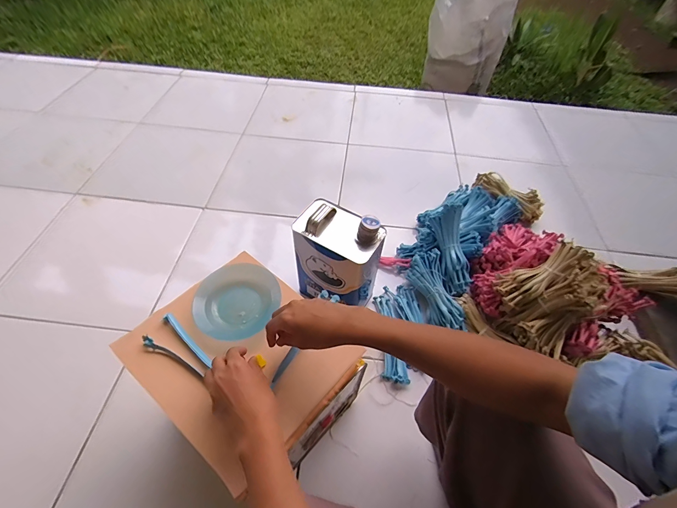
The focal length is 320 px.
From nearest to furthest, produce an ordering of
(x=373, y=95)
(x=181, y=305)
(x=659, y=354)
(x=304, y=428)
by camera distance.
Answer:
(x=304, y=428) → (x=181, y=305) → (x=659, y=354) → (x=373, y=95)

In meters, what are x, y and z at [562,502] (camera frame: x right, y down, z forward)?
(0.227, 0.252, 0.329)

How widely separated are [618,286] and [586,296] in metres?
0.15

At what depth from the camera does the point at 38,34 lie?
6.351 feet

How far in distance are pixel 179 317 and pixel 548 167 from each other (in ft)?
4.03

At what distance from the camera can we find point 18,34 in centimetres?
191.7

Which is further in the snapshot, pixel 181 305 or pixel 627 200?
pixel 627 200

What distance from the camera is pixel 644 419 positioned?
0.21 metres

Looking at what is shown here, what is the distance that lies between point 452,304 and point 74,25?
275.3 centimetres

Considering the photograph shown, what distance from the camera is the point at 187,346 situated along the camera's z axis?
0.46 metres

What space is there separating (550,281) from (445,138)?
0.86 meters

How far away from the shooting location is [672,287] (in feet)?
2.38

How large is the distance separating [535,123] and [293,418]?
1470 millimetres

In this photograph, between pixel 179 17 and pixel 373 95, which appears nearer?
pixel 373 95

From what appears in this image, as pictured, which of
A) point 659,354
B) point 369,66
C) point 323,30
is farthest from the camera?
point 323,30

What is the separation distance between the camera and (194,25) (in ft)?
7.13

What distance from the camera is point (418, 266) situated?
2.567ft

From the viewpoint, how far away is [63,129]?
1.12m

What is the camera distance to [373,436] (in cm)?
62.3

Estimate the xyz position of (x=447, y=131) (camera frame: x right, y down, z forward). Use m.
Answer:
(0.444, -0.497, 1.314)

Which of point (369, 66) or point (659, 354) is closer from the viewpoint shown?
point (659, 354)

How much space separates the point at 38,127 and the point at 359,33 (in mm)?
1985

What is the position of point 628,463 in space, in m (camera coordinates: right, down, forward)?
(0.194, 0.140, 0.217)
